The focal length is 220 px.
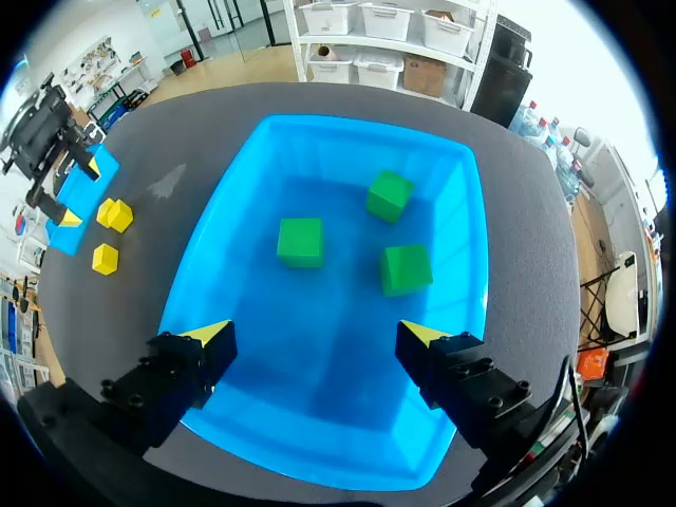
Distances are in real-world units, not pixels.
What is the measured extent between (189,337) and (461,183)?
0.184 metres

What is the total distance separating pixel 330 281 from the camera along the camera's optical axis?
0.172 metres

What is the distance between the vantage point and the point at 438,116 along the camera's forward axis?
24.9cm

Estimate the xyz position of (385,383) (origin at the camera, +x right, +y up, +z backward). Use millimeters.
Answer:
(45, -102, -139)

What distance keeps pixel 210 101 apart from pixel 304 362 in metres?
0.456

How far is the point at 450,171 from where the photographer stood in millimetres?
148

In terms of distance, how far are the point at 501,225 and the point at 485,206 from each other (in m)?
0.027

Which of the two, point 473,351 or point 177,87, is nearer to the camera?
point 473,351

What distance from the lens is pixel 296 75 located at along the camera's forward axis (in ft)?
5.401

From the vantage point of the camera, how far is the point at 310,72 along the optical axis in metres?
1.198

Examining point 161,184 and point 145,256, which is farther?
point 161,184

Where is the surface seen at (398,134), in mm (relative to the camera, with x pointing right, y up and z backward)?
(53, 81, -140)

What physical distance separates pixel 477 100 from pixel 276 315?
150.2 centimetres

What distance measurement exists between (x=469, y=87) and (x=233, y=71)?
249.8cm

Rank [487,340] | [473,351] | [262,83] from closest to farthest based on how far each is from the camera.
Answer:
[473,351]
[487,340]
[262,83]

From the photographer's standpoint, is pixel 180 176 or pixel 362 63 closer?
pixel 180 176

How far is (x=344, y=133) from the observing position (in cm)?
15.2

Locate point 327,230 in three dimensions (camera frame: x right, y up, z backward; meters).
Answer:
(0.003, 0.013, -0.188)

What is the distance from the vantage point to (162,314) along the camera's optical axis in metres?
0.178

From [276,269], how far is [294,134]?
11.2 centimetres

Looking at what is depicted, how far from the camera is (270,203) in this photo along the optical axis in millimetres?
198

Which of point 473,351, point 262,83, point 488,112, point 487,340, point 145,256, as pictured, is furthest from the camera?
point 488,112

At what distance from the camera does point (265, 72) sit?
5.756 feet
